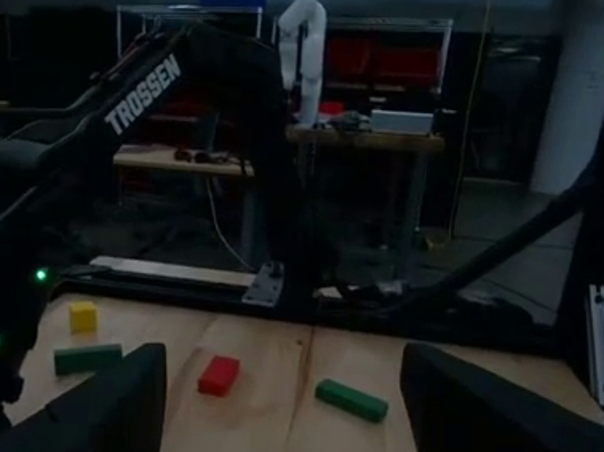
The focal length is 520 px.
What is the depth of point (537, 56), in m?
4.470
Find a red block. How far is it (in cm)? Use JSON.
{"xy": [226, 366], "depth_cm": 59.6}
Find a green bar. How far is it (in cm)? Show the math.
Location: (339, 395)
Endpoints: (316, 386), (386, 414)
Apparent size = sqrt((386 - 316)^2 + (414 - 386)^2) = 75 px
Real size ≈ 7.8 cm
Depth = focal length * real size / apparent size = 520 * 7.8 / 75 = 54.1 cm
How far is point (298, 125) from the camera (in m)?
2.592
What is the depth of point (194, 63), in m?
0.459
